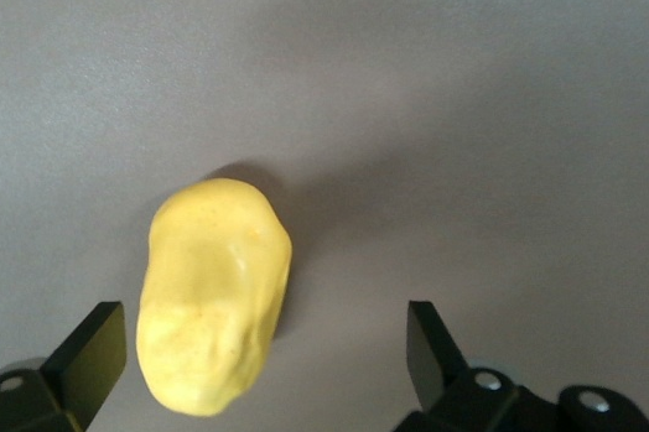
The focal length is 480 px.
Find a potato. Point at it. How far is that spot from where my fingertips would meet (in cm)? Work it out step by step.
Where the fingertips would meet: pixel (267, 332), depth ≈ 16.4 cm
Potato: pixel (216, 293), depth ≈ 17.5 cm
Ahead = object depth − fingertip depth = 17.5 − 16.4 = 1.1 cm
Right of the fingertips ≈ -1.9 cm
Down from the fingertips ≈ -1.0 cm
Distance = √(ahead² + right² + down²) = √(1.1² + (-1.9)² + (-1.0)²) = 2.4 cm
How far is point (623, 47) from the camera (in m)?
0.20
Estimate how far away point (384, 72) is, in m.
0.21
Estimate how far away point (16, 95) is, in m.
0.21
